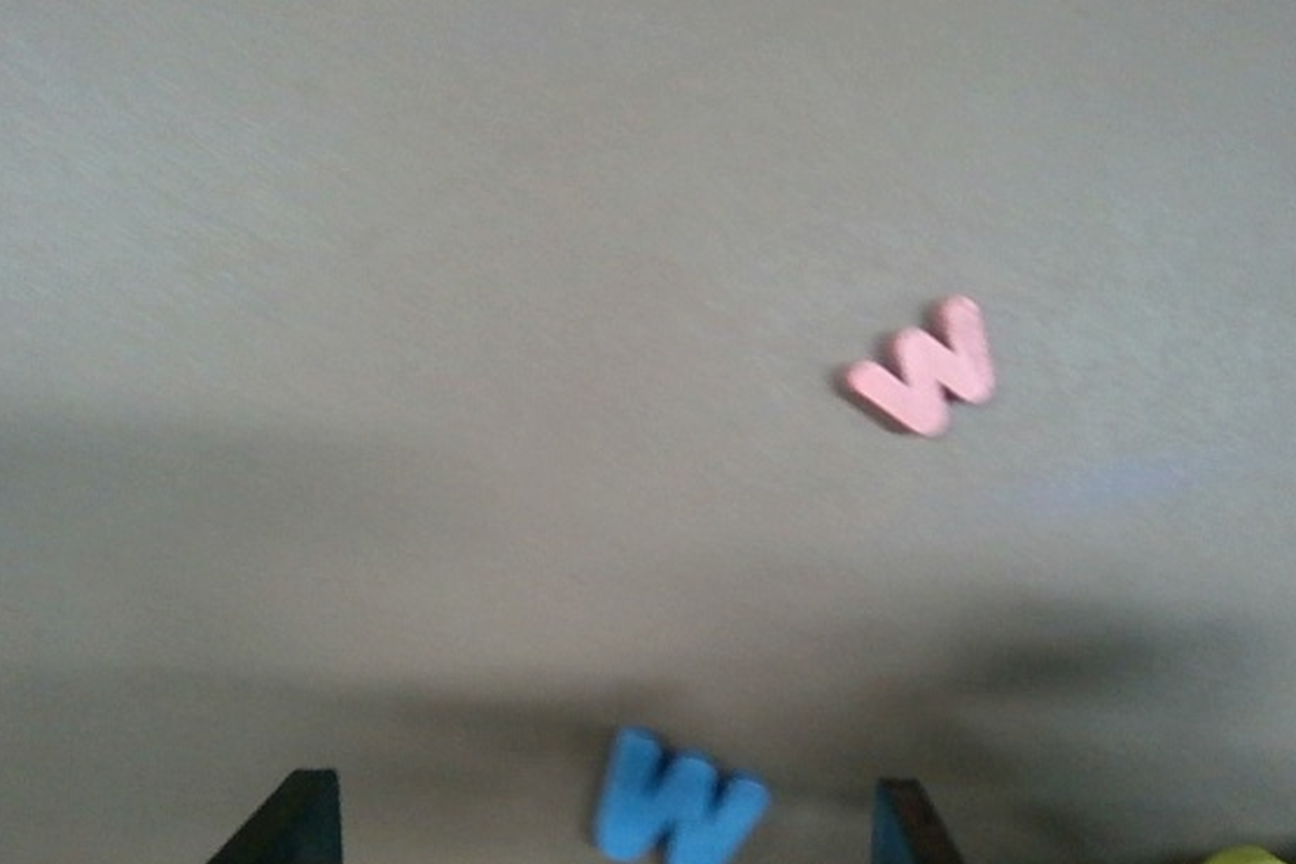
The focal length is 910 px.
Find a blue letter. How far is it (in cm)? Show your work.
Location: (676, 804)
Edges: (600, 782), (744, 844)
Span in the image = √((744 - 600)² + (844 - 782)²) = 157 px
Actual span ≈ 3.9 cm
Depth = focal length × actual span / span in the image = 910 × 3.9 / 157 = 22.6 cm
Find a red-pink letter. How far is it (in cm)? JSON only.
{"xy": [923, 370], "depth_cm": 21.7}
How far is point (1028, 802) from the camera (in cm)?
23.7
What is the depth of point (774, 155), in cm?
21.6
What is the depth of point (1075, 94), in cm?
22.3
